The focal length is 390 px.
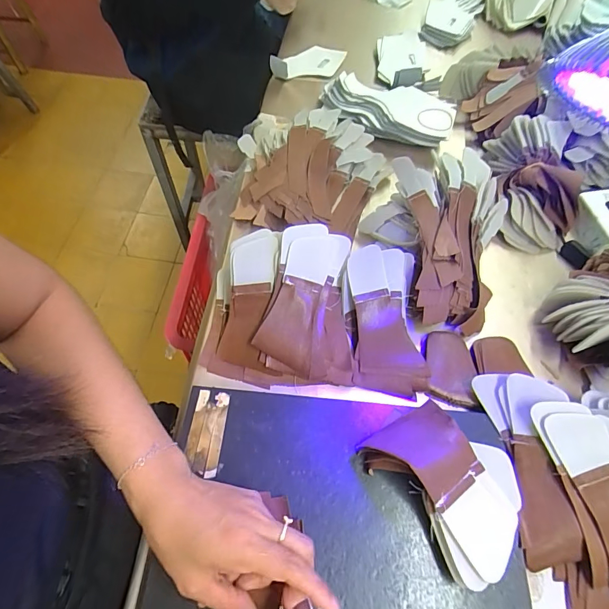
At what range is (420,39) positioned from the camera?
30.09 inches

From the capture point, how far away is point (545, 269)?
0.51 metres

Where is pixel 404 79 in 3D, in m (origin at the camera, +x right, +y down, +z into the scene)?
(0.165, -0.370, 0.644)

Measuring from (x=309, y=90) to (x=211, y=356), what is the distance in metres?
0.49

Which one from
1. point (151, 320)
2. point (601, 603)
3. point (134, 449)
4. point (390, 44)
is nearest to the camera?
point (134, 449)

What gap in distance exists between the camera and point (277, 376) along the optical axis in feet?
1.36

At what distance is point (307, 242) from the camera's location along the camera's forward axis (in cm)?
42.3

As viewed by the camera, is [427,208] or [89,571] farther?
[427,208]

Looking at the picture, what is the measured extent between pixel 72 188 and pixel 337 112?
130.3cm

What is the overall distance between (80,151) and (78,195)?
0.684 feet

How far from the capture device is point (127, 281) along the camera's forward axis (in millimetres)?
1331

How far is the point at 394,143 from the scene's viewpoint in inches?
24.08

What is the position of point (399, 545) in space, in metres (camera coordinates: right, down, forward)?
(0.080, 0.203, 0.330)

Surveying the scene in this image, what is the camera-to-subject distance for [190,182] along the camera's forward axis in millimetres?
1322

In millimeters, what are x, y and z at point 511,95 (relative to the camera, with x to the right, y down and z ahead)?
(313, -316, 593)

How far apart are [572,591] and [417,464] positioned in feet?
0.58

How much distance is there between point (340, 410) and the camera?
1.259ft

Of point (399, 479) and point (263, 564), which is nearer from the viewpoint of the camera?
point (263, 564)

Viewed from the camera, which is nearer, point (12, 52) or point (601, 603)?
point (601, 603)

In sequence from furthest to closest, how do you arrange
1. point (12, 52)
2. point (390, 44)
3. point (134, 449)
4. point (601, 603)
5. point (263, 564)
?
point (12, 52), point (390, 44), point (601, 603), point (134, 449), point (263, 564)

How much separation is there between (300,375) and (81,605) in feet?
0.86

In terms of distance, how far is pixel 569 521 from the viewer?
13.36 inches

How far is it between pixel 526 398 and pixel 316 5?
769 mm
